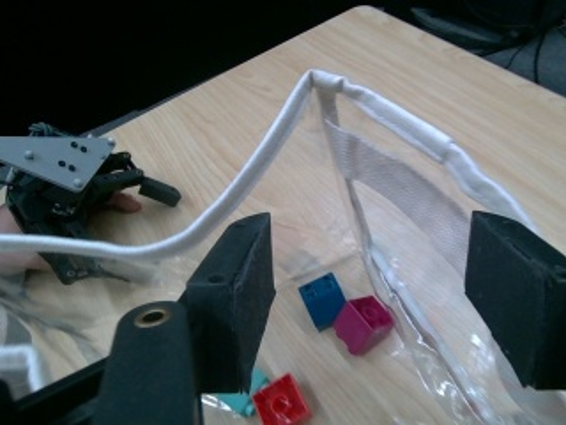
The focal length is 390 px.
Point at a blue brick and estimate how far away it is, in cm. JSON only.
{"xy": [321, 298], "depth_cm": 30.5}
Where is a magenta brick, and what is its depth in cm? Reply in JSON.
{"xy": [365, 323], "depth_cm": 28.7}
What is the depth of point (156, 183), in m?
0.399
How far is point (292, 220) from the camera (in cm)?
39.2
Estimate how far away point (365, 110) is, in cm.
17.7
